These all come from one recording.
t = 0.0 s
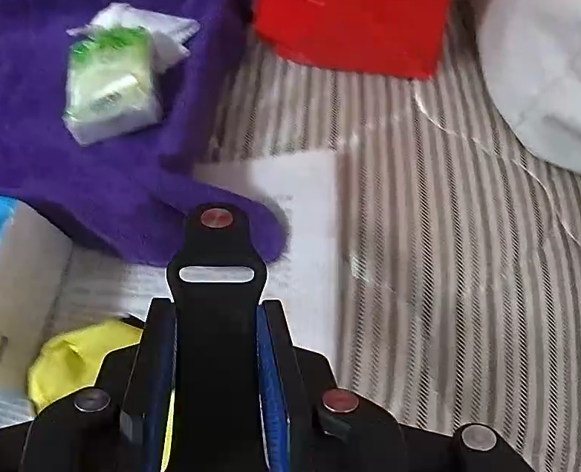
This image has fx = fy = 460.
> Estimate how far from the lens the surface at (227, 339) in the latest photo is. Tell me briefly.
It's roughly 114 millimeters from the lens.
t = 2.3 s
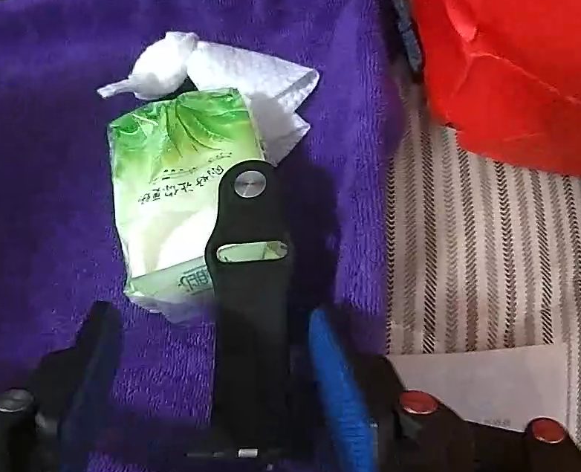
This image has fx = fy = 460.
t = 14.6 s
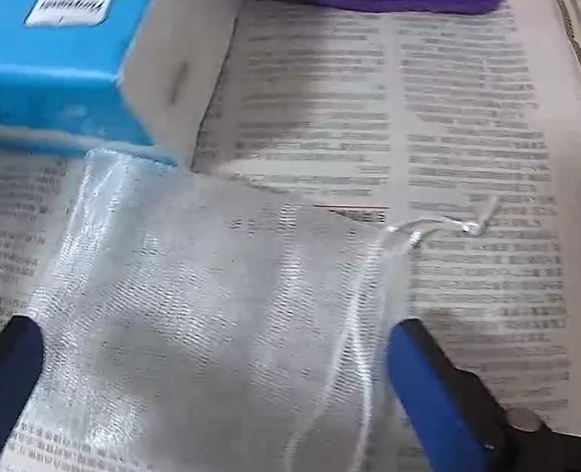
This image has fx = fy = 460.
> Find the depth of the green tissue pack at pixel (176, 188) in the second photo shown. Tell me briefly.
Maybe 147 millimeters.
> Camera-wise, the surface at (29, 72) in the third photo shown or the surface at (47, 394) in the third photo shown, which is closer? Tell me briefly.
The surface at (29, 72) in the third photo shown is closest.
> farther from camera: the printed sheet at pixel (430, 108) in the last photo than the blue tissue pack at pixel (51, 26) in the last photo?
Yes.
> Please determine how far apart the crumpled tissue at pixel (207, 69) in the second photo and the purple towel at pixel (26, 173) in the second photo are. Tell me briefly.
It's about 101 millimeters.
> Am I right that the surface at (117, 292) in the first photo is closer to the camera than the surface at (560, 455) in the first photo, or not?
No.
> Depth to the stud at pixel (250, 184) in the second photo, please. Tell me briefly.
Maybe 147 millimeters.
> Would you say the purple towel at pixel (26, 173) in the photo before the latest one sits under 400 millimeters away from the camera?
Yes.
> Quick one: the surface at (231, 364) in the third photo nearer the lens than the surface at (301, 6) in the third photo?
Yes.
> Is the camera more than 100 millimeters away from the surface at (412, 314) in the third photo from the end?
Yes.
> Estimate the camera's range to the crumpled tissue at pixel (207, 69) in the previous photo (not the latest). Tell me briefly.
Close to 174 millimeters.
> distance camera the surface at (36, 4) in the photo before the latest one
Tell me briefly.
It's about 196 millimeters away.
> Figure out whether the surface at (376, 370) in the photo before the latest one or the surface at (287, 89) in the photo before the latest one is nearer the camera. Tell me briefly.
The surface at (376, 370) in the photo before the latest one.
